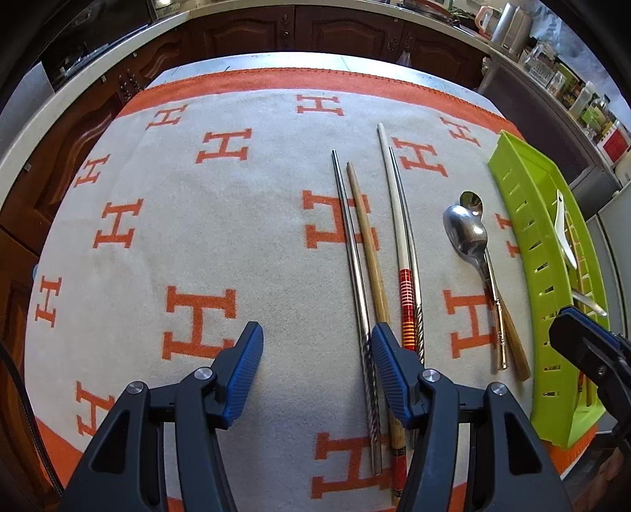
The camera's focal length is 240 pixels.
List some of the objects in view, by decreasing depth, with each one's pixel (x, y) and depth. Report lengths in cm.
orange white tablecloth: [209, 206]; 15.5 cm
metal spoon: [465, 231]; 15.0 cm
wooden chopstick: [406, 296]; 13.5 cm
metal chopstick: [419, 326]; 12.8 cm
metal chopstick: [370, 388]; 11.7 cm
wooden chopstick: [397, 435]; 10.4 cm

